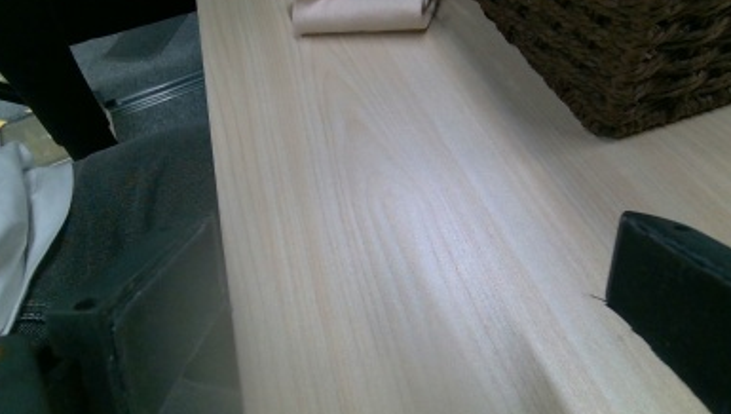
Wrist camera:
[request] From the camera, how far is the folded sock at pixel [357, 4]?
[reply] 24.3 cm
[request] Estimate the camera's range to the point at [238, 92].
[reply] 23.3 cm
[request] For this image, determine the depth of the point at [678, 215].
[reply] 15.3 cm
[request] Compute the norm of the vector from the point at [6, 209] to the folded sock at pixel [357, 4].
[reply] 24.4 cm
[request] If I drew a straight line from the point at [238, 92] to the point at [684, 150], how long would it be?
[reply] 22.0 cm
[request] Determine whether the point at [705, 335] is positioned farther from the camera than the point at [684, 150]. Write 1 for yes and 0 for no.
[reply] 0
